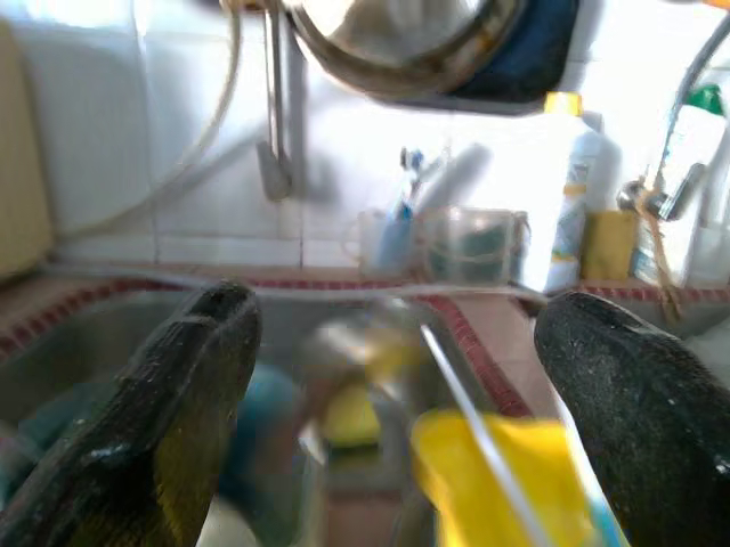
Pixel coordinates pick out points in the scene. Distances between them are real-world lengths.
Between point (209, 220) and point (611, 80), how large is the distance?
21.84 inches

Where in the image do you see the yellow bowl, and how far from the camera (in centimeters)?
(541, 472), 18.0 centimeters

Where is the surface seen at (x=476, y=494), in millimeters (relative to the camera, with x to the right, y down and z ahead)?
(40, 82, 166)

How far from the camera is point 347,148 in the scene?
23.15 inches

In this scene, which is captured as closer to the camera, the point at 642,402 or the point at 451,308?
the point at 642,402

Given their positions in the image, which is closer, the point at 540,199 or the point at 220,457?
the point at 220,457

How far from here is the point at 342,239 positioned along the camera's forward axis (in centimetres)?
62.1

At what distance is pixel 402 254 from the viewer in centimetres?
56.6

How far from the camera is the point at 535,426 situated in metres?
0.200

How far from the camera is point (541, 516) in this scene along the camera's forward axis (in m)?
0.163

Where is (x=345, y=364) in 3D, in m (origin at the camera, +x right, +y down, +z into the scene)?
(-0.028, 0.116, 0.570)

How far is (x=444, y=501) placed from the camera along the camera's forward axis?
157mm

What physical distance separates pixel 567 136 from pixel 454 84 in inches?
5.50

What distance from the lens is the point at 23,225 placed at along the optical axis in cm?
50.0

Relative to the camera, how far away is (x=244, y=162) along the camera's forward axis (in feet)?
1.912

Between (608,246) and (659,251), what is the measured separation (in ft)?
0.201

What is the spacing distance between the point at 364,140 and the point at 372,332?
24.4 cm

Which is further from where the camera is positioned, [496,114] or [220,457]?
[496,114]
